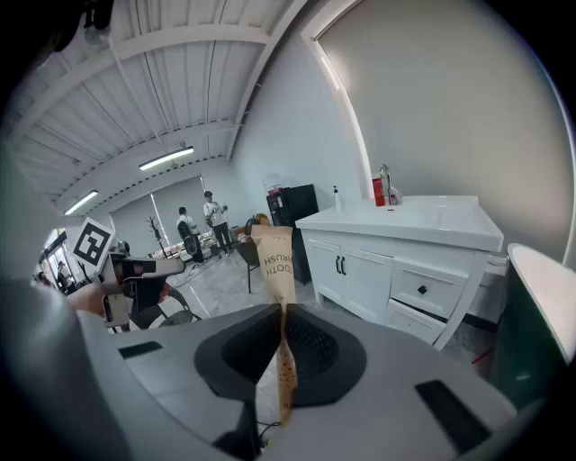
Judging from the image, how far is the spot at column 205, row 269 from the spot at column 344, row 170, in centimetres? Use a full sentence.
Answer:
The spot at column 344, row 170 lies at a distance from the spot at column 205, row 269 of about 320.7 centimetres.
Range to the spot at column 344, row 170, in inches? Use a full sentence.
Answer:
Looking through the camera, the spot at column 344, row 170 is about 41.0 inches away.
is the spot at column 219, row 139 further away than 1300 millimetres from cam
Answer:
Yes.
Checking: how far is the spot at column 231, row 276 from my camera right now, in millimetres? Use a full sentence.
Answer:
The spot at column 231, row 276 has a depth from the camera of 2193 millimetres.
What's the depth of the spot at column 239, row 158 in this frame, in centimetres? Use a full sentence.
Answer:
The camera sees the spot at column 239, row 158 at a depth of 308.5 centimetres.
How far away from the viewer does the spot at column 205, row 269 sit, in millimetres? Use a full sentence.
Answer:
The spot at column 205, row 269 lies at roughly 2773 millimetres from the camera.
